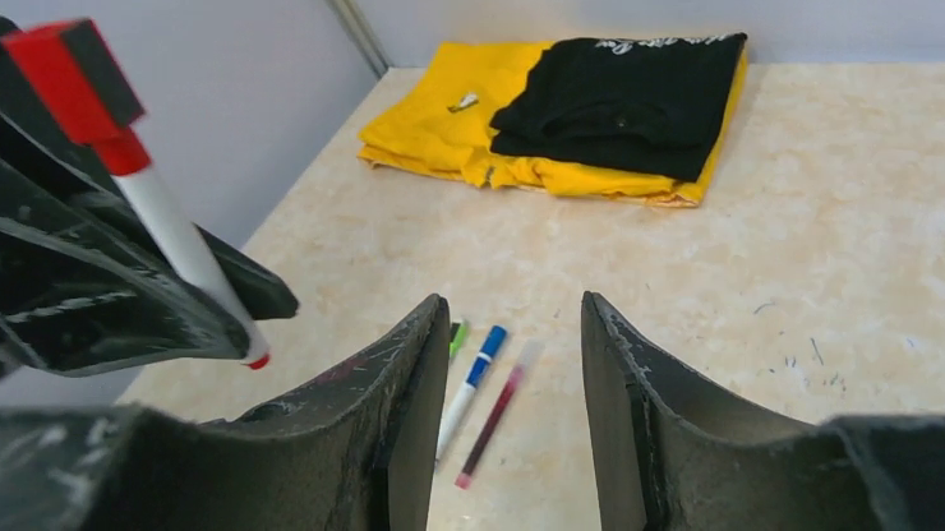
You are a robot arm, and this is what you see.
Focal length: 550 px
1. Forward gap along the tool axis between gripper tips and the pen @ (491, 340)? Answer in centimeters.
18.0 centimeters
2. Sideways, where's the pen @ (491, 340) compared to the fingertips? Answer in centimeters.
Left by 3.3 centimeters
